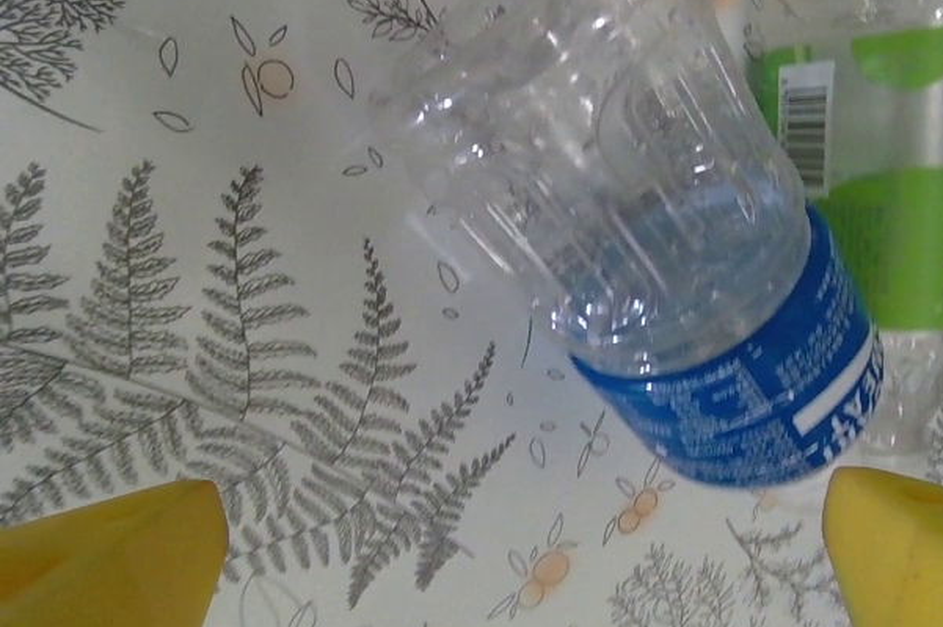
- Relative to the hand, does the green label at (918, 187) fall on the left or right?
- Right.
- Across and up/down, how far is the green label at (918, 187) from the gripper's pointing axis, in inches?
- 3.7 in right, 1.2 in up.
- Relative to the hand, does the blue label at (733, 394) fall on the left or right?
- Right.
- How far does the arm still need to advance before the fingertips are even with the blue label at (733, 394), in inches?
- 1.1 in.
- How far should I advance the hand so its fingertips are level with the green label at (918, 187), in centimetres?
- 6.8 cm.
